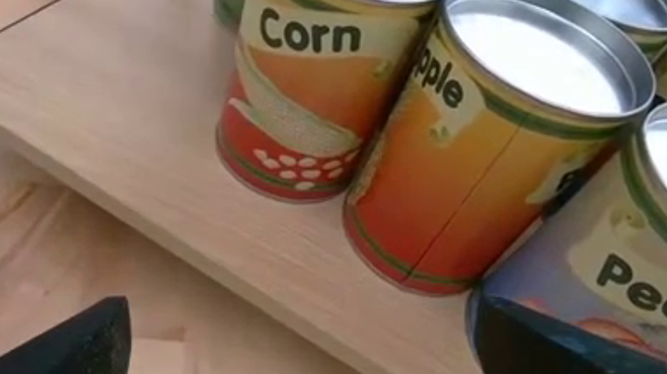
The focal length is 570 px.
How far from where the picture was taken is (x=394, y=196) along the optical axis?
21.1 centimetres

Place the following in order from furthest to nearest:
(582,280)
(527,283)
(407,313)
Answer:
1. (407,313)
2. (527,283)
3. (582,280)

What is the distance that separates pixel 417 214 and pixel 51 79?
0.575 ft

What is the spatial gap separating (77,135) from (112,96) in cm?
3.0

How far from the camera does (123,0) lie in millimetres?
303

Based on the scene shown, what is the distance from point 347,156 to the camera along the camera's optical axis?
23.1cm

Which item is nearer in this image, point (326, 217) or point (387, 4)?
point (387, 4)

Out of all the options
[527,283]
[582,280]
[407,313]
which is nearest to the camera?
[582,280]

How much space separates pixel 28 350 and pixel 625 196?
15.4 cm

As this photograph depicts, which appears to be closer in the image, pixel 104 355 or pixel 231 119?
pixel 104 355

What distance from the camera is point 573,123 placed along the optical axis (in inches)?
6.63

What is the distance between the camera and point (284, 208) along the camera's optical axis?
0.794ft

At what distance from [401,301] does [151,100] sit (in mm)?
146

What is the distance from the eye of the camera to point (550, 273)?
0.625 ft

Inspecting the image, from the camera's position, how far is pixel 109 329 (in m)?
0.085

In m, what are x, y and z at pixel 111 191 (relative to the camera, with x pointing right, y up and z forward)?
(-0.090, -0.002, 0.220)

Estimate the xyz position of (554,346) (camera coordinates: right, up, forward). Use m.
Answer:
(0.033, -0.024, 0.089)

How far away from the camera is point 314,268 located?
8.93 inches

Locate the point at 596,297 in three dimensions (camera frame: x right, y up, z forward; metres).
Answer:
(0.077, -0.033, 0.176)

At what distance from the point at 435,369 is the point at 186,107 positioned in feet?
0.524

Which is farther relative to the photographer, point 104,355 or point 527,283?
point 527,283

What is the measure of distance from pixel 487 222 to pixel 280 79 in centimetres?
8.7

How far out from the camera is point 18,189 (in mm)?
254
